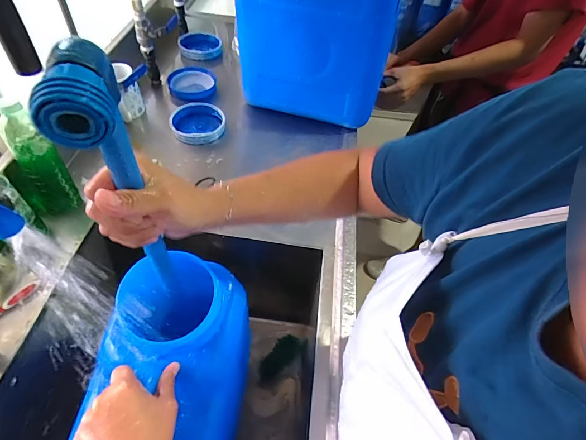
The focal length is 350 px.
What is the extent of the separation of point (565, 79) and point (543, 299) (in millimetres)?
151

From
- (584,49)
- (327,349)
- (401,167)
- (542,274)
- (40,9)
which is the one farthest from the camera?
(584,49)

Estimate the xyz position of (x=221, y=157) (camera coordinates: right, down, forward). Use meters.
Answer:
(-0.160, -0.139, 0.790)

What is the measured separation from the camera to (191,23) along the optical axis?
1.245 metres

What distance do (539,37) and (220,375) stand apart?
992mm

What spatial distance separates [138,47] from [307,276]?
0.688m

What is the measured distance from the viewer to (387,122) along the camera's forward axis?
2185mm

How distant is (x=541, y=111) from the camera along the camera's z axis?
0.233 m

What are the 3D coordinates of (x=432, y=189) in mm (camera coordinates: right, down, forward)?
(121, -27, 307)

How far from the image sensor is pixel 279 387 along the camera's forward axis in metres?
0.830

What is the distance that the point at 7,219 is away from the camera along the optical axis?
246 millimetres

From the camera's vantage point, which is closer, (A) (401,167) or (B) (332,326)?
(A) (401,167)

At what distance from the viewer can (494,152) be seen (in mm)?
249

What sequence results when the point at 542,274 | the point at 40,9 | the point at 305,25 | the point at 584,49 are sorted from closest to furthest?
the point at 542,274, the point at 305,25, the point at 40,9, the point at 584,49

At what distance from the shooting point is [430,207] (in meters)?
0.309

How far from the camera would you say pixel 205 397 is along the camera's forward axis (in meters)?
0.427

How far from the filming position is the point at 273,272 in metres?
0.852

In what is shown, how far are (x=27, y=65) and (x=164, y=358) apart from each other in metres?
0.314

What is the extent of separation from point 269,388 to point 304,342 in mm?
132

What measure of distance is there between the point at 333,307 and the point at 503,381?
15.87 inches

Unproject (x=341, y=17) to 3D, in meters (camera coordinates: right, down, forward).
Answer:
(0.095, -0.394, 0.690)

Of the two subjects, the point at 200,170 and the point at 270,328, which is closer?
the point at 200,170

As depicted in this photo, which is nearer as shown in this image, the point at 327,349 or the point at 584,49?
the point at 327,349
